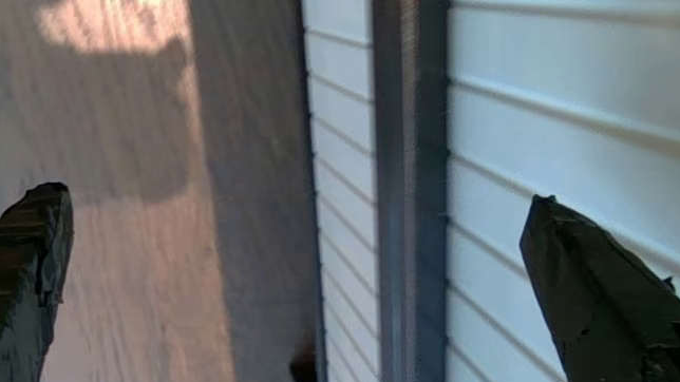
Which is nearer to us in this shot, the spot at (460,67) or the spot at (677,254)? Answer in a sentence.
Pretty sure it's the spot at (677,254).
The spot at (143,284) vs the spot at (665,13): how much deeper into the scene is the first? Tell me briefly.
35cm more distance.
Distance from the spot at (137,51) to the spot at (143,284)? Answer in a sentence.
The distance is about 17cm.
